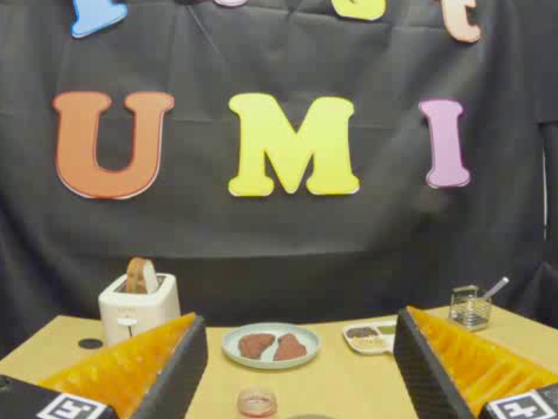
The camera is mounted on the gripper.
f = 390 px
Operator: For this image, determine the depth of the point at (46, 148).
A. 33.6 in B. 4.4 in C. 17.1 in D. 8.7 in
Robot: A
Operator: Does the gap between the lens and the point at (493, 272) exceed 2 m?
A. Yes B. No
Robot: B
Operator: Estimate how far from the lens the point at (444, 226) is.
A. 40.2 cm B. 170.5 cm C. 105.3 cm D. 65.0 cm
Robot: C
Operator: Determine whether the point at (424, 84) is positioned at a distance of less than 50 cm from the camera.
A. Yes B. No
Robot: B
